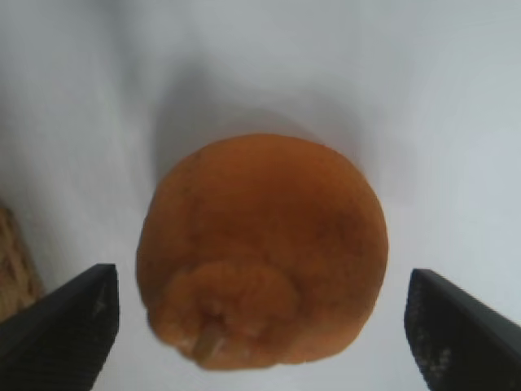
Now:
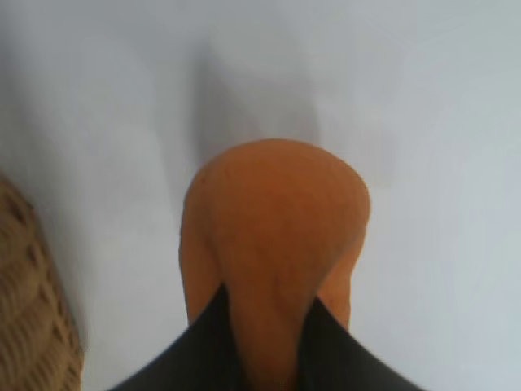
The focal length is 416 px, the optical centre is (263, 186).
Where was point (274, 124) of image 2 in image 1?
[266, 119]
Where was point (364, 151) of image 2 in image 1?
[365, 145]
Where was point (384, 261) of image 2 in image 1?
[392, 263]
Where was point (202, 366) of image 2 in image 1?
on the gripper
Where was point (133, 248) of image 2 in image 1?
[122, 258]
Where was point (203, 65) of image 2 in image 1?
[185, 58]
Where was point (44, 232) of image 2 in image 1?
[28, 244]
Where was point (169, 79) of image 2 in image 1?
[149, 75]
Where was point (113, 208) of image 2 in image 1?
[98, 216]
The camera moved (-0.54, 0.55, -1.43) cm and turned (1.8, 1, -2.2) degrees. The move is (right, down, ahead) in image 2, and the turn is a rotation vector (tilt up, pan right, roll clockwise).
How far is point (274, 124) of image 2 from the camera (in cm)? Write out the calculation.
Match in image 1: (266, 119)
Lens distortion: small
Without the rotation = (266, 119) rotated by (-1.8, -1, 2.2) degrees = (261, 132)
Disparity in x = 261 - 274 = -13 px
Pixels from centre = 261 - 263 = -2 px
Depth = (focal length * move right - pixels from centre * move ahead) / disparity = (416 * (-0.54) - (-2) * (-1.43)) / (-13) = (-224.64 - 2.86) / (-13) = -227.5 / (-13) = 17.5 cm
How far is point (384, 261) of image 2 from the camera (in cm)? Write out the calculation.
Match in image 1: (392, 263)
Lens distortion: small
Without the rotation = (392, 263) rotated by (-1.8, -1, 2.2) degrees = (382, 281)
Disparity in y = 281 - 261 = 20 px
Pixels from centre = 281 - 186 = 95 px
Depth = (focal length * move down - pixels from centre * move ahead) / disparity = (416 * 0.55 - 95 * (-1.43)) / 20 = (228.8 - (-135.85)) / 20 = 364.65 / 20 = 18.2 cm
